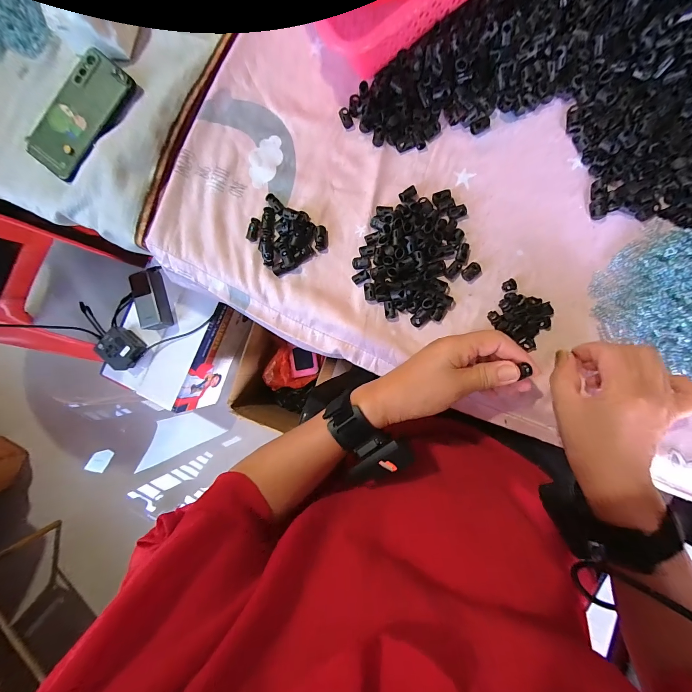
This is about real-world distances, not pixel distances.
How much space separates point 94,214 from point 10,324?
0.510 metres

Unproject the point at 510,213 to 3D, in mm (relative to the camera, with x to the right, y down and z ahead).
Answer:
(186, -149, 353)

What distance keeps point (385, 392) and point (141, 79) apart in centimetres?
51.7

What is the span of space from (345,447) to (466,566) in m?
0.158

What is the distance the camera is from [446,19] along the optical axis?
35.8cm

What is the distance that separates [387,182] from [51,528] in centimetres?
120.1

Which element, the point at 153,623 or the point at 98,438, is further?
the point at 98,438

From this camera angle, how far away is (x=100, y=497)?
1353 mm

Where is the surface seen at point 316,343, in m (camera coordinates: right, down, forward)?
(-0.036, -0.003, 0.387)

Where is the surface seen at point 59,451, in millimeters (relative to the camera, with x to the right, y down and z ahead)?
(-989, 365, 1070)

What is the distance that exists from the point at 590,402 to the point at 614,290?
143mm

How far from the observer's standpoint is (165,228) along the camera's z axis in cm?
39.6

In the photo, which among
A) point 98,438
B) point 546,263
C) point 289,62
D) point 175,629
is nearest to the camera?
point 175,629

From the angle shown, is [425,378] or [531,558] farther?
[531,558]

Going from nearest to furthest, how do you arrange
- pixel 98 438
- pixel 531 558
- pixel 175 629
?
1. pixel 175 629
2. pixel 531 558
3. pixel 98 438

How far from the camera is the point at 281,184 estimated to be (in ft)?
1.282

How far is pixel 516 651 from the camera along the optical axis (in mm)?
223

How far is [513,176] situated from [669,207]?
0.158m

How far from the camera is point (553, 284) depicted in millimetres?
345

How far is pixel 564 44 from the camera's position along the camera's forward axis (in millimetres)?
340

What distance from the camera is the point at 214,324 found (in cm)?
73.5

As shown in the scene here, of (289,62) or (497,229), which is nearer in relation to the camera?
(497,229)

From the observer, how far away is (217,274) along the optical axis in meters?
0.395
